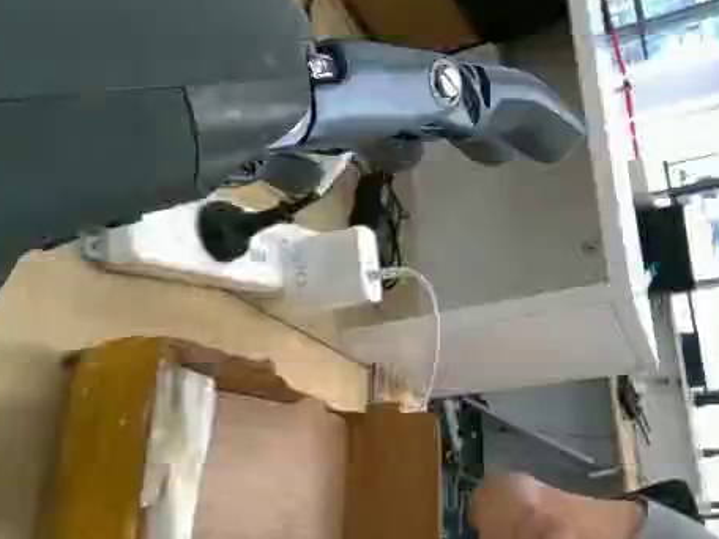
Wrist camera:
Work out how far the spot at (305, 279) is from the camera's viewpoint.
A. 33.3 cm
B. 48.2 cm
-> B
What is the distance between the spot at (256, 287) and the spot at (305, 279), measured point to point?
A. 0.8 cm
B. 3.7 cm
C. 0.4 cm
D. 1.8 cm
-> B
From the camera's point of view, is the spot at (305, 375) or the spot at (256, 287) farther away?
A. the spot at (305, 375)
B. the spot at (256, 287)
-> A
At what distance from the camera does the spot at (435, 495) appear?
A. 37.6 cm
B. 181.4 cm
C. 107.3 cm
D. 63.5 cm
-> A
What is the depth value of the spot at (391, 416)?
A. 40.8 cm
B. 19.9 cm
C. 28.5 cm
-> A
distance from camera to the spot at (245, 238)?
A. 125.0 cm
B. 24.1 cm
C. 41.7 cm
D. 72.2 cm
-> C
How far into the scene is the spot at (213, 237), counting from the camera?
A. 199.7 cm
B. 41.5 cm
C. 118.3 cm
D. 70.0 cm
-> B
